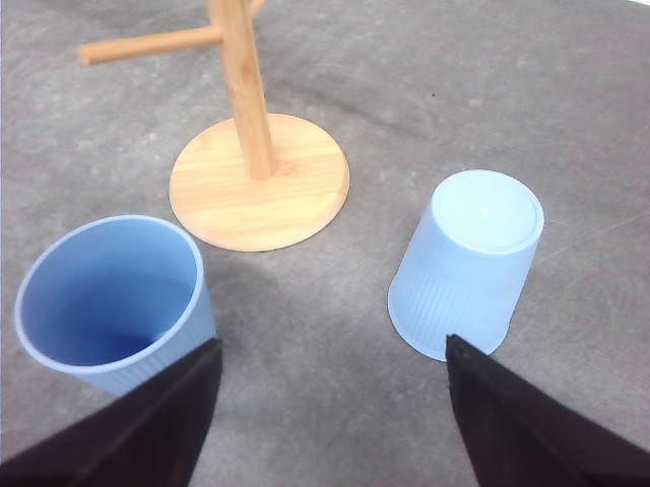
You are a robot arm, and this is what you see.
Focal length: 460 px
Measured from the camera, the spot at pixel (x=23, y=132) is 0.432 m away.
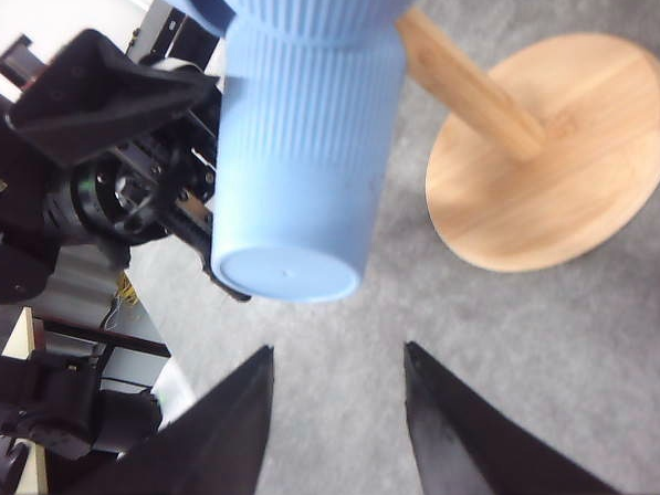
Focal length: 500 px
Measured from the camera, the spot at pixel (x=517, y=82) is 0.312 m away.
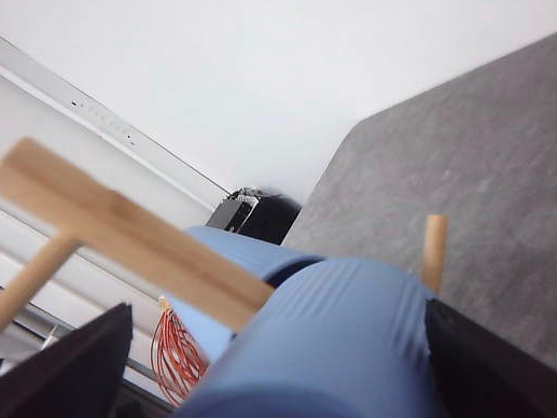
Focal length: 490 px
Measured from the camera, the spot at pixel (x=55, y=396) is 0.088 m away.
